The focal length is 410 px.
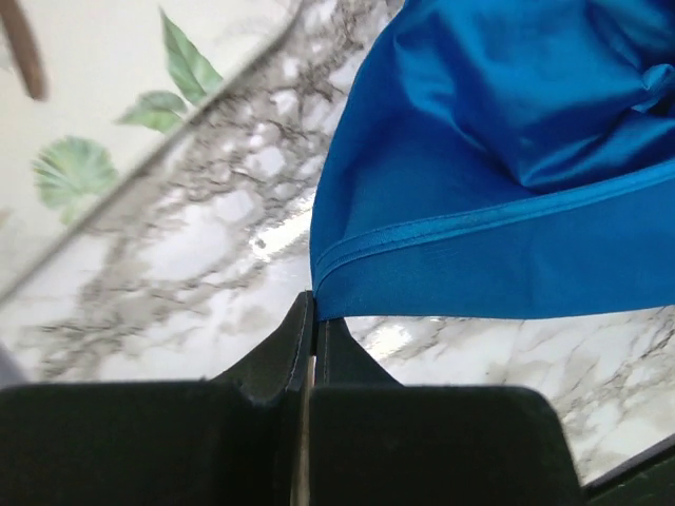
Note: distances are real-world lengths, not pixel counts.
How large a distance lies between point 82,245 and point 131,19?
0.588 ft

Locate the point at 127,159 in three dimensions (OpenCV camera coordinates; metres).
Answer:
(-0.165, -0.076, 0.317)

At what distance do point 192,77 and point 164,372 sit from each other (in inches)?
9.46

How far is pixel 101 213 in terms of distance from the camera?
1.091 feet

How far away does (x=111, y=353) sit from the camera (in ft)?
1.16

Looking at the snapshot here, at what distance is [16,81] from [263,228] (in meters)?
0.22

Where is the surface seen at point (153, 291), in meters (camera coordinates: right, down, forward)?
(-0.154, 0.028, 0.340)

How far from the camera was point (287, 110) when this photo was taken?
0.999 feet

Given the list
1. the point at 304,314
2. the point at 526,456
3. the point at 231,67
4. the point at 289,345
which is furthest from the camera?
the point at 231,67

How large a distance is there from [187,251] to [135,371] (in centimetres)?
11.9

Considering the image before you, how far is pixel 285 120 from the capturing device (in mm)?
306

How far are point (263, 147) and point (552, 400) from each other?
29.8 cm

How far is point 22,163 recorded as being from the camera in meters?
0.33

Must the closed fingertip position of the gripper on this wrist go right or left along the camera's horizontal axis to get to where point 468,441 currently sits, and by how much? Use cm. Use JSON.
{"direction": "right", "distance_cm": 1.6}

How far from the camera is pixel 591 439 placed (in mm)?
324

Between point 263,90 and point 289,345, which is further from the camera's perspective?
point 263,90

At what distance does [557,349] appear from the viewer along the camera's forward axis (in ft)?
1.03

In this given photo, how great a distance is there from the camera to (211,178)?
319 mm

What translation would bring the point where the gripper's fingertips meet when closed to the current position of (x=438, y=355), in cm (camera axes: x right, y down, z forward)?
(8.3, 5.8, 17.5)

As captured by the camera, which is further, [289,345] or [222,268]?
[222,268]

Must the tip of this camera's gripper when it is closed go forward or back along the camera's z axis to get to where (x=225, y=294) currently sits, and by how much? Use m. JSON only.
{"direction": "forward", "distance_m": 0.185}

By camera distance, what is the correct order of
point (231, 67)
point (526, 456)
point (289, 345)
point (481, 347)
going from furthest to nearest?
point (481, 347) > point (231, 67) > point (289, 345) > point (526, 456)

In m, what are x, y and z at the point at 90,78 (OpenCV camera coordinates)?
(-0.189, -0.136, 0.309)

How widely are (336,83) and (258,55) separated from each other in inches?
2.37

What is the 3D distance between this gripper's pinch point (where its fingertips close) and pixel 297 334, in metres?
0.04

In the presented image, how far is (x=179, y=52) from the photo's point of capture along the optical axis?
0.30 meters

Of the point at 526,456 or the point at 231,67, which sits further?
the point at 231,67
